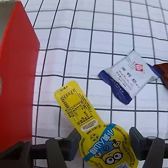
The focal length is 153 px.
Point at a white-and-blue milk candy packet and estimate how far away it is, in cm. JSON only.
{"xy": [128, 77], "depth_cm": 25.2}
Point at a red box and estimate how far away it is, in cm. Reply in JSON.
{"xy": [13, 81], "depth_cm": 14.9}
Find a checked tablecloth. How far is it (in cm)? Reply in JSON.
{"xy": [127, 20], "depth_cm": 28.1}
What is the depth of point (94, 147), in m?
0.14
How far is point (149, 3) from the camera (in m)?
0.30
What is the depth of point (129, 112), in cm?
24.0
